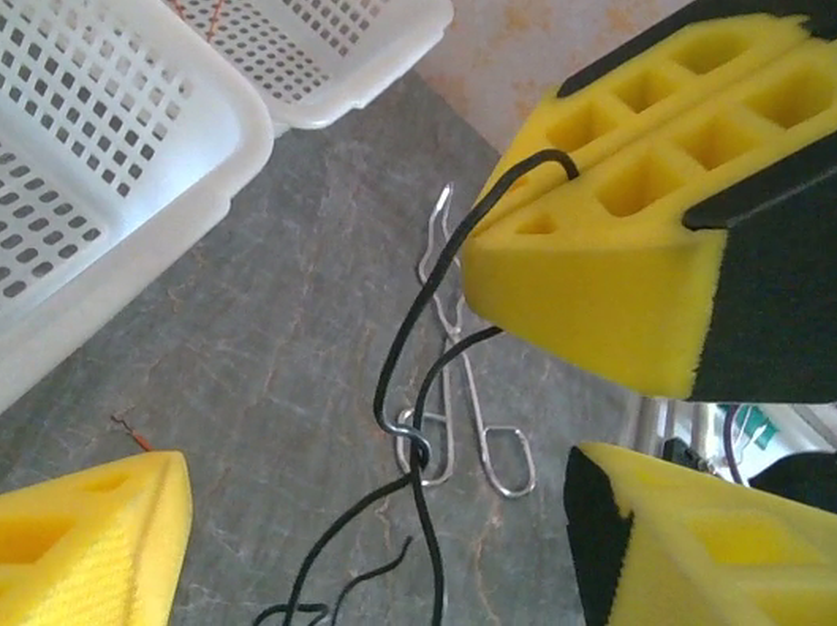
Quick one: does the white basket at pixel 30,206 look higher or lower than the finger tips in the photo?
higher
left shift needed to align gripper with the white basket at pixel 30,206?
yes
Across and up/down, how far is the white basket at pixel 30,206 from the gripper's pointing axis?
left 17.2 centimeters and down 4.3 centimeters
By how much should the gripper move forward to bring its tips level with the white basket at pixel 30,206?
21.3 centimeters
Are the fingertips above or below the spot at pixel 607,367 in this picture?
below
